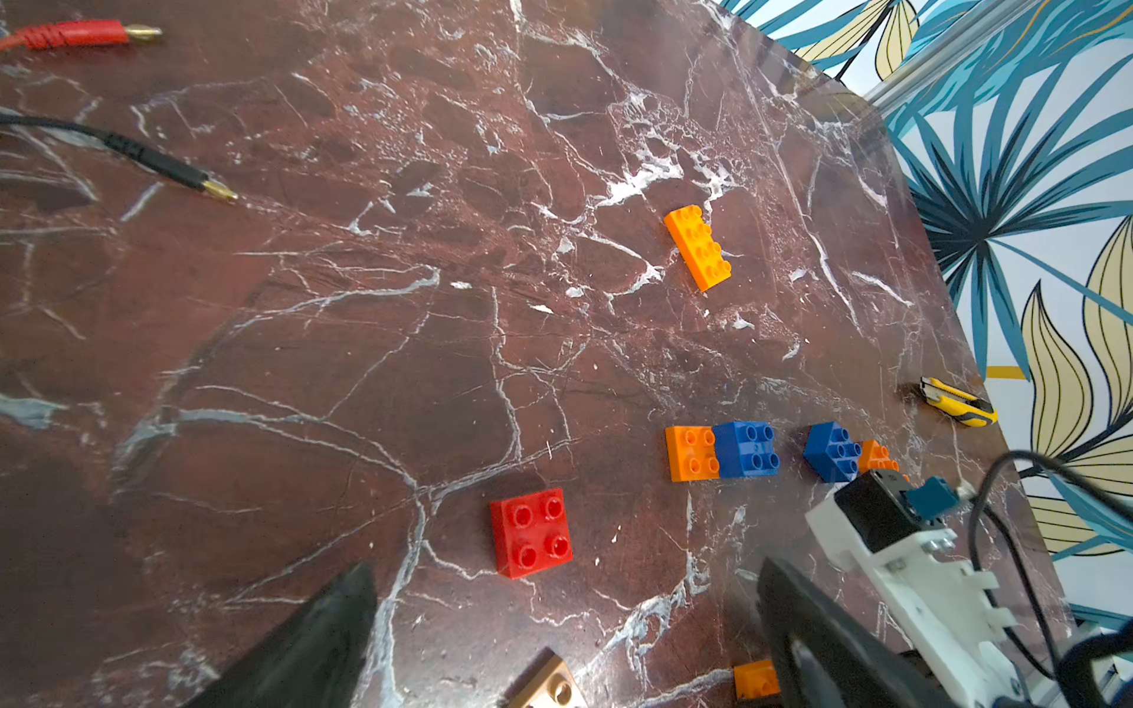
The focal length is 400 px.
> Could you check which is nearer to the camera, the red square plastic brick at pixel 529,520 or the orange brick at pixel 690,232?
red square plastic brick
